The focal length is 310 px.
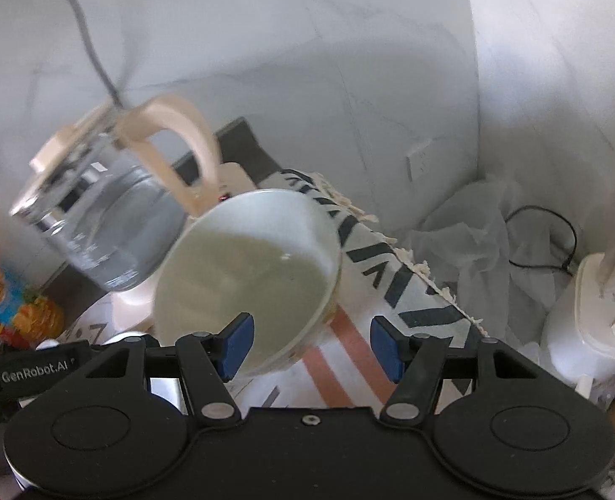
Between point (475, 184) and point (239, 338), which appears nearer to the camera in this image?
point (239, 338)

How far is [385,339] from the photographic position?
0.108 meters

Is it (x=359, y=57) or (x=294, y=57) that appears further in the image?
(x=359, y=57)

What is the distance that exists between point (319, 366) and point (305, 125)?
403 mm

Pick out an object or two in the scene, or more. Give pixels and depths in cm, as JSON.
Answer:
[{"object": "pale bowl", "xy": [243, 283], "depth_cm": 28.7}]

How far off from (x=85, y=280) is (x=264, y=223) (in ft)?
1.182

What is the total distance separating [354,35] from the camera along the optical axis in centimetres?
42.8

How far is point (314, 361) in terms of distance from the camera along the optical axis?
0.232m

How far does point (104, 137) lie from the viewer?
21.3cm

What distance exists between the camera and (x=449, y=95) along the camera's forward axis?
0.604 metres

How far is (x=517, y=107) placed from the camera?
0.558 meters

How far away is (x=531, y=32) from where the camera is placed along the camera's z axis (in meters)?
0.382

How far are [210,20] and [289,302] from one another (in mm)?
371

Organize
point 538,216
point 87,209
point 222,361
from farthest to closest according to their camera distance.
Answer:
1. point 538,216
2. point 87,209
3. point 222,361

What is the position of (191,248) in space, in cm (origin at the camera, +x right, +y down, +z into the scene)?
(-10.1, -0.1, 26.3)

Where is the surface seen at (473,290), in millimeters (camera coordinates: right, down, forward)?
(404, 101, 688)

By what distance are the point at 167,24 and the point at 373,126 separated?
0.414m

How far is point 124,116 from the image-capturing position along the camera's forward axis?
225 millimetres
